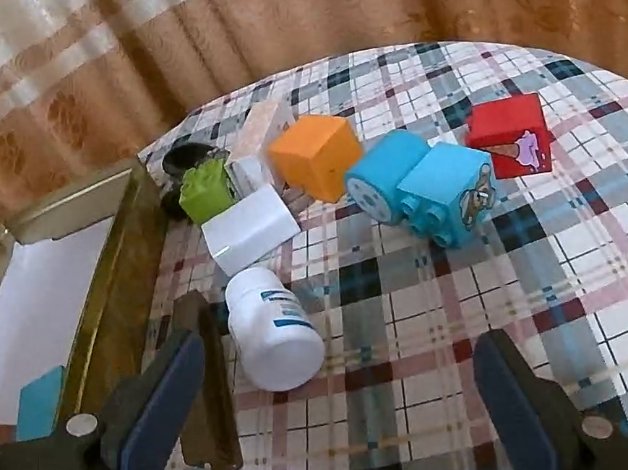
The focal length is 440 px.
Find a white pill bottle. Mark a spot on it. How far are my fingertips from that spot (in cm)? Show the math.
Where the fingertips would meet: at (340, 339), depth: about 12.9 cm
White pill bottle: at (271, 326), depth: about 17.3 cm
Ahead = object depth - fingertip depth = 17.3 - 12.9 = 4.4 cm
Right of the fingertips: about -2.7 cm
Down from the fingertips: about 0.8 cm
Total distance = sqrt(ahead^2 + right^2 + down^2) = sqrt(4.4^2 + (-2.7)^2 + 0.8^2) = 5.2 cm
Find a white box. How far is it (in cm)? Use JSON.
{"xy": [253, 229], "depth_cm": 25.0}
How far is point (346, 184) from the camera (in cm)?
23.7
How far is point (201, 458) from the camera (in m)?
0.17
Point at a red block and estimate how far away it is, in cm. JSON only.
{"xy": [509, 146], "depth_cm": 21.2}
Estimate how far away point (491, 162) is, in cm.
20.4
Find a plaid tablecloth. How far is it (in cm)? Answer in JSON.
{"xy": [584, 297], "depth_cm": 15.9}
